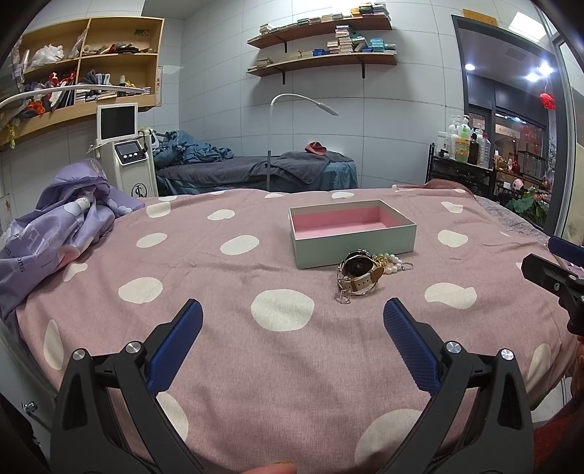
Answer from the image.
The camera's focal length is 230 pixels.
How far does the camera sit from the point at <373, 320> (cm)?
~20.6 cm
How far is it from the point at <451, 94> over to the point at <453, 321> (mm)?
~1574 mm
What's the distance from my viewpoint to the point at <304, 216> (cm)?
~45.2 cm
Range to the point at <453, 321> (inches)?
~6.9 in
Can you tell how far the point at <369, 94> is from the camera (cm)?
~129.5 cm
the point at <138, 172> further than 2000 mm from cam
no
